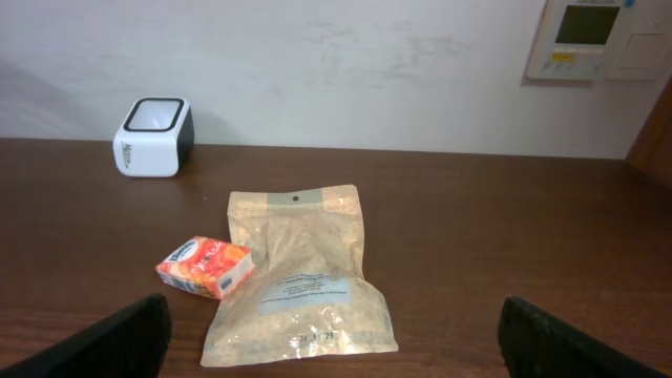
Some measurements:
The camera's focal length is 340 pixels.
Do you think the surface at column 292, row 240 or the surface at column 473, row 57 is closer to the camera? The surface at column 292, row 240.
Do you think the surface at column 182, row 103 or the surface at column 604, row 135 is closer to the camera? The surface at column 182, row 103.
How far from the camera would you say the surface at column 239, row 83 is (cm)? Roughly is fine. Spell it out. Fifty-eight centimetres.
How far back from the lens is the surface at column 655, row 111 (cm)? Roughly is fine. Spell it out. Sixty centimetres.
Does the surface at column 43, row 91 sit beyond the 30 centimetres mark from the camera? Write 1 for yes and 0 for no. 1
